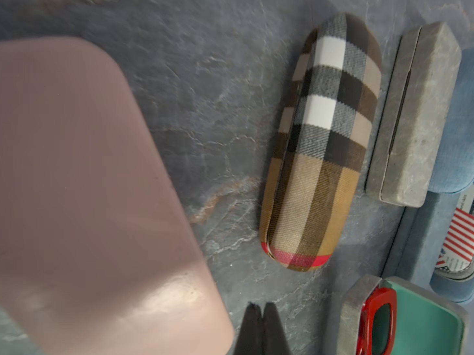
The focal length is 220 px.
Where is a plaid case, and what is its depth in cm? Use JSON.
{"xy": [324, 129], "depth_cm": 13.0}
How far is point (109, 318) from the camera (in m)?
0.09
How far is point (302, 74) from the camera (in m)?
0.14
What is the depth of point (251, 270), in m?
0.17
